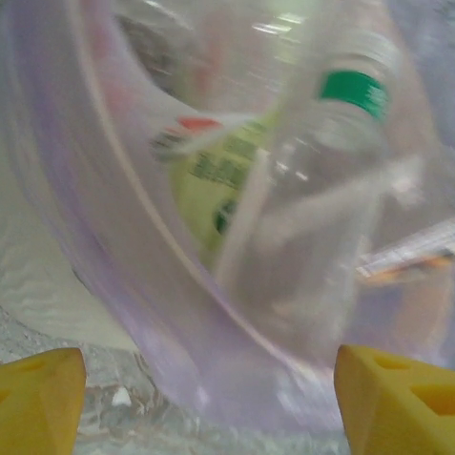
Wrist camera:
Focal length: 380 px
Q1. Test item: indicate whether the green-printed label at pixel (349, 87) is located left or right of the gripper. Reply in plain English.
A1. Aligning the TCP with the green-printed label at pixel (349, 87) requires a shift to the right.

Q2. To aim straight at the green-printed label at pixel (349, 87), how far up or down in the gripper's frame should the gripper travel? [millimetres] No need to be exact. Reply in plain English.
A2. In the end effector's frame, the green-printed label at pixel (349, 87)'s up/down displacement from the approach line is 56 mm up.

Q3. How far forward is the green-printed label at pixel (349, 87), measured from the fingertips along where the gripper points? [millimetres] No need to be exact. Reply in plain English.
A3. Looking down the gripper's axis, the fingertips are behind the green-printed label at pixel (349, 87) by 107 mm.

